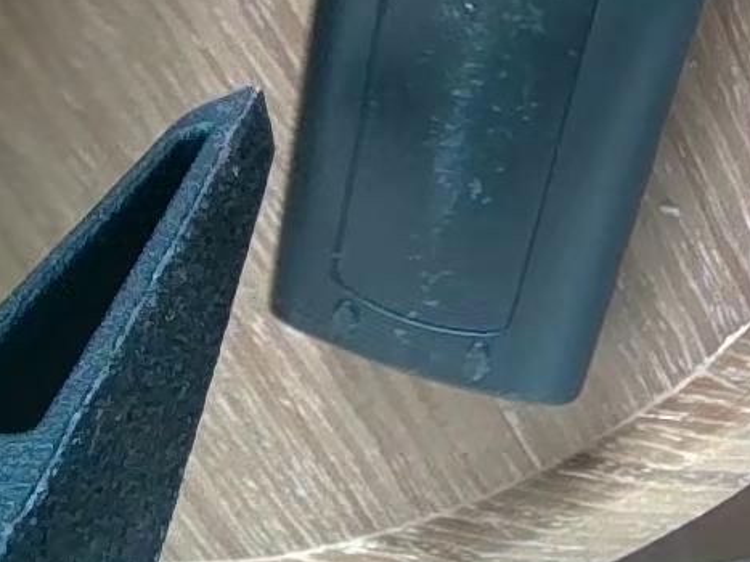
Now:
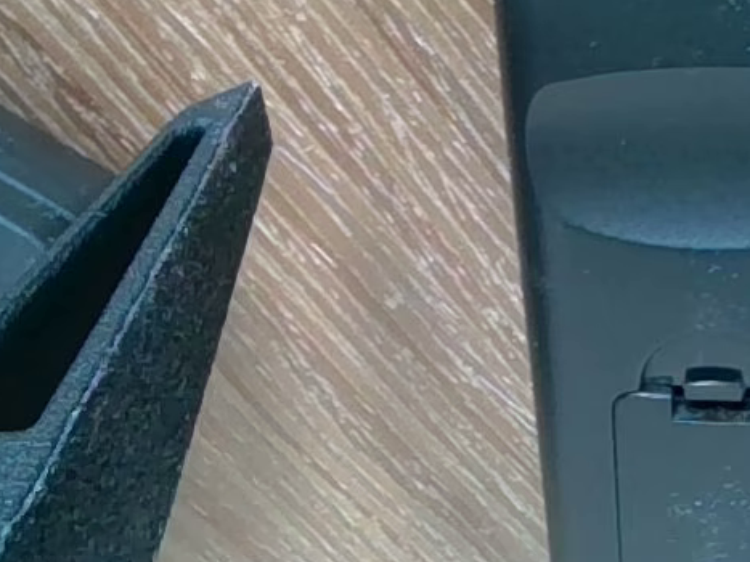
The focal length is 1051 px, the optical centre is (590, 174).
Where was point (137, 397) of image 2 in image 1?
on the gripper
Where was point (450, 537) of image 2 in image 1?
hidden
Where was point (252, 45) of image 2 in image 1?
out of view
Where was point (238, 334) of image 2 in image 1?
out of view
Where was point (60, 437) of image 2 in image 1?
on the gripper
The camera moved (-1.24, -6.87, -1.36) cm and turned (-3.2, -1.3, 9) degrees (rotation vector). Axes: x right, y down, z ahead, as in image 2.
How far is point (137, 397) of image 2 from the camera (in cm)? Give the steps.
Match in image 1: it moves with the camera, so can't triangulate
Depth ~ 9.2 cm
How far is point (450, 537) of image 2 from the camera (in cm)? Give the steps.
Match in image 1: hidden, so can't triangulate
Depth ~ 18.4 cm
